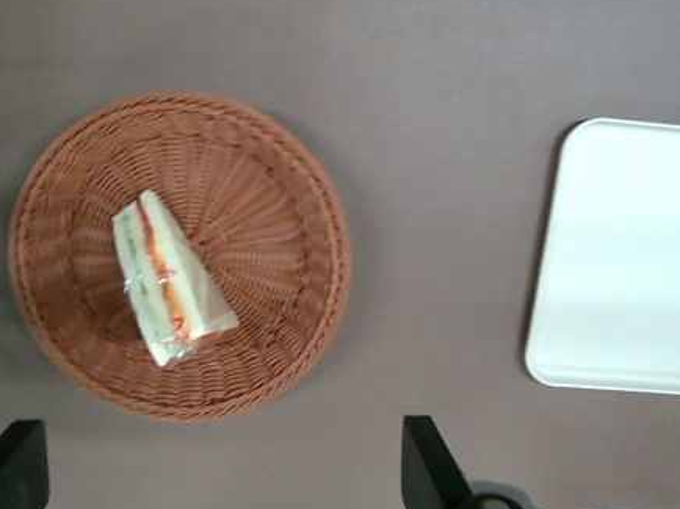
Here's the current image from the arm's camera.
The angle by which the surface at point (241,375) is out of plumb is 35°.
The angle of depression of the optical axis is 74°.
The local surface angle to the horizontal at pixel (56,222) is 57°.
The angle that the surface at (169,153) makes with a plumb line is 86°.
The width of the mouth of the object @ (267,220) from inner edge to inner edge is 272 mm.
